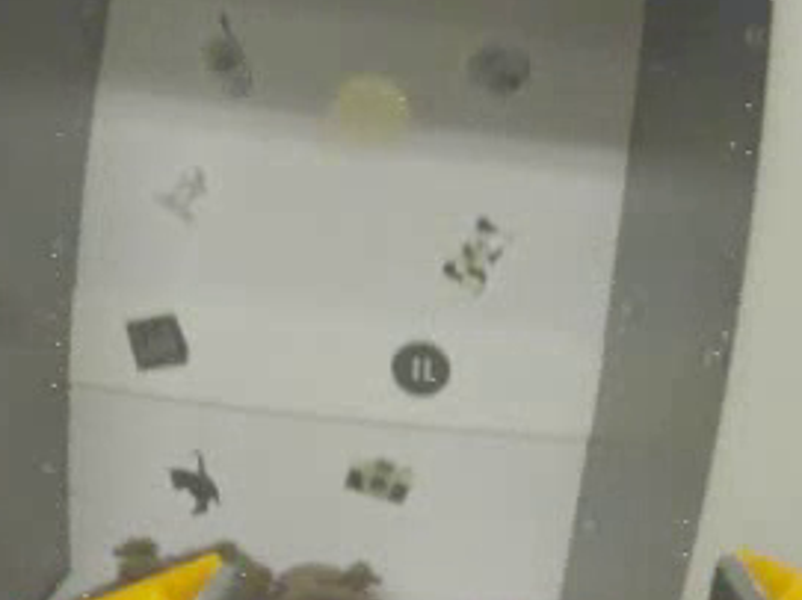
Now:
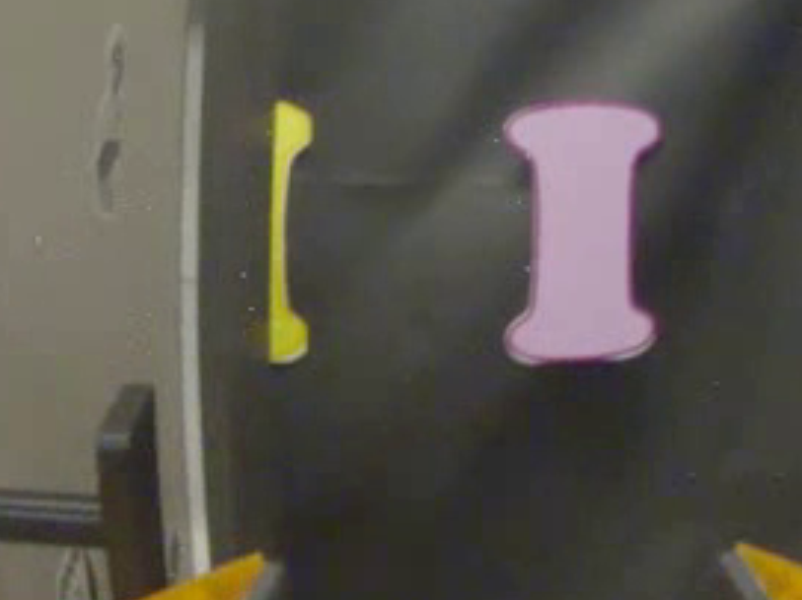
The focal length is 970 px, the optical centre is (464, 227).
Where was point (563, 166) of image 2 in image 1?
out of view
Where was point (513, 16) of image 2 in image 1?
out of view
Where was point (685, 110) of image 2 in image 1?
out of view
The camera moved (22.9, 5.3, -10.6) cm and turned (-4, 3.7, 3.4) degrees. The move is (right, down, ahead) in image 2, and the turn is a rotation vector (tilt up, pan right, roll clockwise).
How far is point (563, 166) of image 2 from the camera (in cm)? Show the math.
In image 1: out of view, so can't triangulate
Depth ~ 93.7 cm
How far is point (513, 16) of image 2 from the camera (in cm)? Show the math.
In image 1: out of view, so can't triangulate
Depth ~ 90.5 cm
